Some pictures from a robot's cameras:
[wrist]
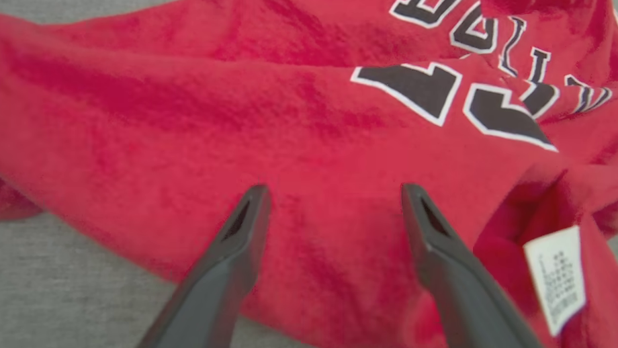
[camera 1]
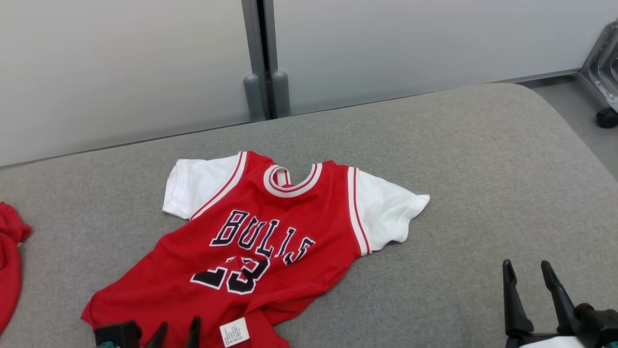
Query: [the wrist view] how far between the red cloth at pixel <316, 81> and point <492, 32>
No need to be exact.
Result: Roughly 13 cm.
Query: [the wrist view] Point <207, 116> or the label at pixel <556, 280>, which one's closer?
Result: The label at pixel <556, 280>.
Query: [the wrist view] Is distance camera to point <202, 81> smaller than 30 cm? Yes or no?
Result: Yes.
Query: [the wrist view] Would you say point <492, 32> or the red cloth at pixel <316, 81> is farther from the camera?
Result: Point <492, 32>.
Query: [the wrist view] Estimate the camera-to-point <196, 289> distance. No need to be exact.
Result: Roughly 7 cm.
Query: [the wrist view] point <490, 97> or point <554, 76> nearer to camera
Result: Point <490, 97>.
